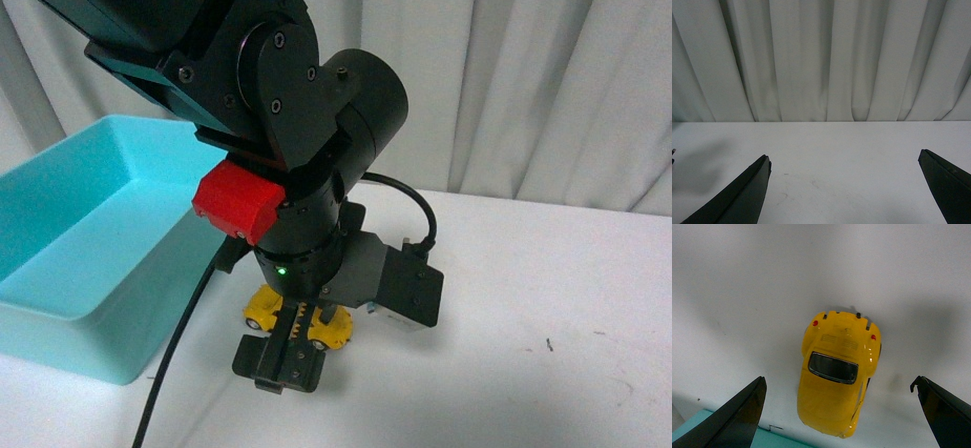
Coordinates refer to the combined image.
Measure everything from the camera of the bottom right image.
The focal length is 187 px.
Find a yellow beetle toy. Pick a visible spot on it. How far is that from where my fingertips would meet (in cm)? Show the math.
Where the fingertips would meet: at (837, 377), depth: about 10.2 cm
Yellow beetle toy: at (836, 383), depth: about 9.5 cm
Forward = object depth - fingertip depth = 9.5 - 10.2 = -0.7 cm
Right of the fingertips: about -0.1 cm
Down from the fingertips: about 0.2 cm
Total distance = sqrt(forward^2 + right^2 + down^2) = sqrt((-0.7)^2 + (-0.1)^2 + 0.2^2) = 0.7 cm
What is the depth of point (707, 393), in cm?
23.2
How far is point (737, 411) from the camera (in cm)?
7.2
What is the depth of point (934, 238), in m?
0.084
